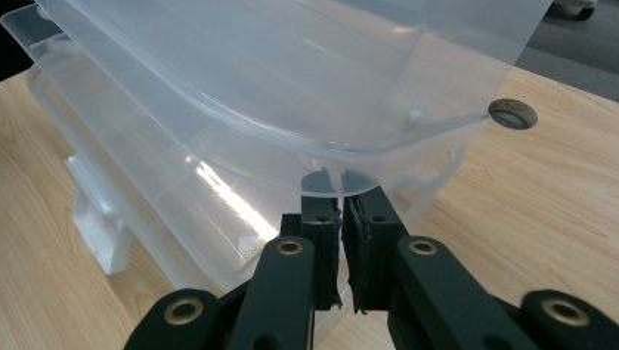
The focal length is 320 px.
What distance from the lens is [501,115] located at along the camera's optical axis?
35.0cm

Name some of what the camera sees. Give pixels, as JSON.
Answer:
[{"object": "lid", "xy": [291, 80]}]

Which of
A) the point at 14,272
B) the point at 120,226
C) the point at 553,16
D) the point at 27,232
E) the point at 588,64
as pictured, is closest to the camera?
the point at 120,226

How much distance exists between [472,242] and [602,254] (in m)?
0.098

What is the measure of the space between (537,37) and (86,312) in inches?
70.58

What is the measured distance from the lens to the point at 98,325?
0.238m

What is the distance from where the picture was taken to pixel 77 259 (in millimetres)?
272

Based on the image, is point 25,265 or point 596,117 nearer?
point 25,265

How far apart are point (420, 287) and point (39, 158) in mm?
428

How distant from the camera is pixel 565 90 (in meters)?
0.367

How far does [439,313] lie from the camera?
0.188 feet

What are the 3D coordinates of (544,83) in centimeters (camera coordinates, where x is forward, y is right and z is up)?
(37.6, 27.6, 10.8)

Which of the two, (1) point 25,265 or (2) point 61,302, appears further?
(1) point 25,265

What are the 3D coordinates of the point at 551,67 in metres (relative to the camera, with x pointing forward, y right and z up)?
(1.289, 0.976, 0.435)

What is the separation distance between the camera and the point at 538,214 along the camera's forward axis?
275 millimetres

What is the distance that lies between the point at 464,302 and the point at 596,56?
177.1cm

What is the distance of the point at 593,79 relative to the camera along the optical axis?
123.6 cm

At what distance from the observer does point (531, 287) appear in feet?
0.785
